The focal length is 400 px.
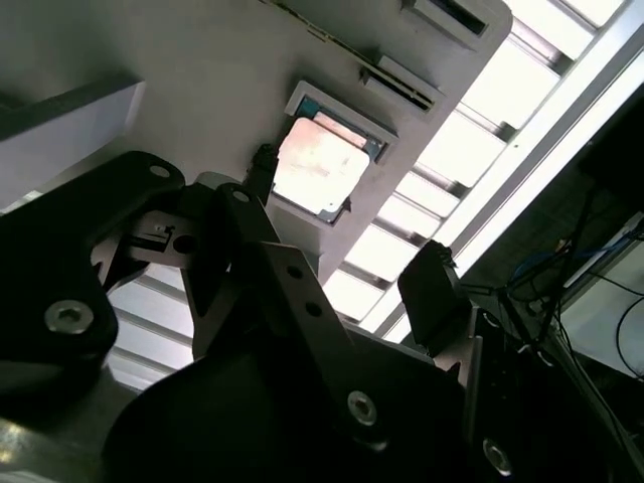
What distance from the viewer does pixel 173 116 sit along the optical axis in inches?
8.19

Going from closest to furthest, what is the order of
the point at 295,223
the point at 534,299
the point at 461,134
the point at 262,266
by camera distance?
the point at 262,266 → the point at 461,134 → the point at 295,223 → the point at 534,299

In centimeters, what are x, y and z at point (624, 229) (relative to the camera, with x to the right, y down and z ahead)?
(69.4, -2.2, 90.1)

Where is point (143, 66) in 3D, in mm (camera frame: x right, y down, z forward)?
(-88, -85, 196)

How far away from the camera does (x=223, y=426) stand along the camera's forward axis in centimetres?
6.0

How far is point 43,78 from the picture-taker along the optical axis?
7.90 inches

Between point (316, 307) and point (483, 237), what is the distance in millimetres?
196

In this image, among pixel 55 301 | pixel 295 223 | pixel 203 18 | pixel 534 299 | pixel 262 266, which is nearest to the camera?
pixel 55 301

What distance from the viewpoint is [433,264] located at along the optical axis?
142 millimetres

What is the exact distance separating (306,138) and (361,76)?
0.132 ft

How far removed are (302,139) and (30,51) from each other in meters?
0.141

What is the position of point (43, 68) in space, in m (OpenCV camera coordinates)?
(-0.139, -0.086, 0.198)

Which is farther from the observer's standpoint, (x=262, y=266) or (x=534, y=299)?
(x=534, y=299)

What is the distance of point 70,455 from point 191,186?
0.246ft

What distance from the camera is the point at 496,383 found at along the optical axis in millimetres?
86

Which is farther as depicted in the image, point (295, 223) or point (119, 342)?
point (119, 342)

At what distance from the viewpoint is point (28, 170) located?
13.7cm

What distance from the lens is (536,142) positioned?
21.7 cm

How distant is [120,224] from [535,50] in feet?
0.673

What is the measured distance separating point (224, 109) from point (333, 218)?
8.2cm

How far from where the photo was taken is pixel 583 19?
0.610ft

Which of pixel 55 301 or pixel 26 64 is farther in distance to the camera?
pixel 26 64

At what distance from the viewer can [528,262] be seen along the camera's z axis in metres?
1.232
